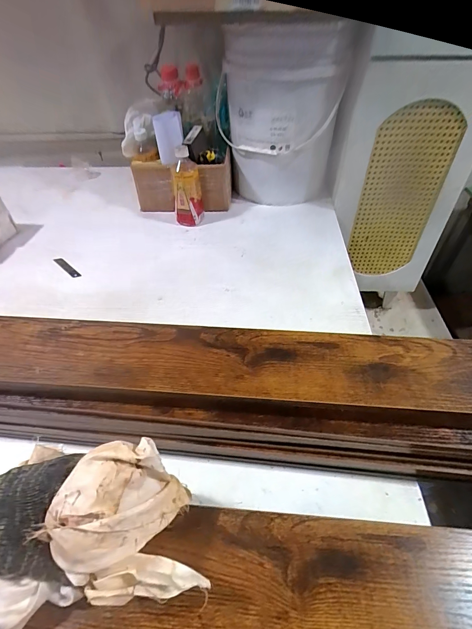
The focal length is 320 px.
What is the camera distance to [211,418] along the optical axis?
1.230 feet

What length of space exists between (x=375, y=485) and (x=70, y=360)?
410 millimetres

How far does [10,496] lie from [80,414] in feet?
0.504

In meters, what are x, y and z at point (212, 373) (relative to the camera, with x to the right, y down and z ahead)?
(-0.027, 0.068, 0.374)

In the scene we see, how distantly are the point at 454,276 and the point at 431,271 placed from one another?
0.140 meters

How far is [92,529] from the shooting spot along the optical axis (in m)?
0.213

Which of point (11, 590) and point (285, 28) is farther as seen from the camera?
point (285, 28)

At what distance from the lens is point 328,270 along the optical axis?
71.4cm

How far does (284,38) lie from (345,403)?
0.684m

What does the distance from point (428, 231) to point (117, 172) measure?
0.990 meters

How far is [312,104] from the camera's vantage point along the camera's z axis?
2.366 ft

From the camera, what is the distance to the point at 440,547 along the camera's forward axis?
26.4cm

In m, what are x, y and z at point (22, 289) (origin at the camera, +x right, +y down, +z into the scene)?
(-0.461, -0.054, 0.700)

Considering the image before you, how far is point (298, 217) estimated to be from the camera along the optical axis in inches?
34.20

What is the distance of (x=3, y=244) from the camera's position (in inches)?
31.46

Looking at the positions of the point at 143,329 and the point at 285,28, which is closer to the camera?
the point at 143,329

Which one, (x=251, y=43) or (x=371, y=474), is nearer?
(x=371, y=474)

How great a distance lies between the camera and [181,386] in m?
0.365

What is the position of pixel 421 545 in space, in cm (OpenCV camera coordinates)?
(15.2, 19.0, 26.5)

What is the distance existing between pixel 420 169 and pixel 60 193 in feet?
3.270

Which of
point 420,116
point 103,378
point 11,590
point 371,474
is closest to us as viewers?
point 11,590

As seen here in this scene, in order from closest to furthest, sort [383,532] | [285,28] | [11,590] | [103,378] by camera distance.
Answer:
[11,590]
[383,532]
[103,378]
[285,28]

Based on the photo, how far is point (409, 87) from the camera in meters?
0.680
